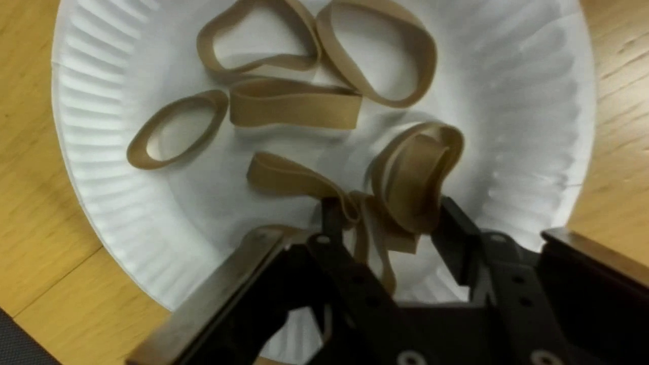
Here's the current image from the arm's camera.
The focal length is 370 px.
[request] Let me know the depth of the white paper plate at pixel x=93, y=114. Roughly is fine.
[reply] roughly 18 cm
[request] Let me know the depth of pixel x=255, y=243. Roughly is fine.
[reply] roughly 12 cm
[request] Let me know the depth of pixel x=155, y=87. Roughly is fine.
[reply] roughly 17 cm
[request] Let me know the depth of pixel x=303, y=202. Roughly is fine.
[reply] roughly 18 cm
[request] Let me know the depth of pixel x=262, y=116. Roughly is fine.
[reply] roughly 16 cm
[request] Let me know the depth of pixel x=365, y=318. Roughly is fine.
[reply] roughly 8 cm
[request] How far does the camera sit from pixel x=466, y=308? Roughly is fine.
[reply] roughly 9 cm
